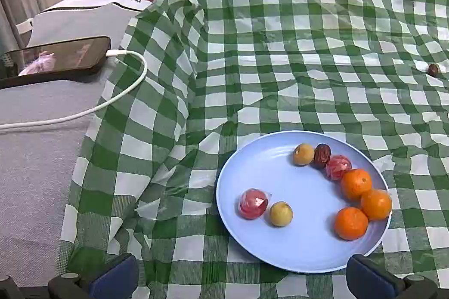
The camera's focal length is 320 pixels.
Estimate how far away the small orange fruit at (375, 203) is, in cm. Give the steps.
Real size ≈ 3.2 cm
Endpoints: (375, 189), (375, 219)
Size in the image = 219 − 189 = 30 px
Depth = focal length × real size ÷ size in the image = 320 × 3.2 ÷ 30 = 34.1 cm
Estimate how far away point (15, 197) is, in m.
0.20
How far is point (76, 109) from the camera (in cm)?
27.2
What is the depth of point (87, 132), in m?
0.27
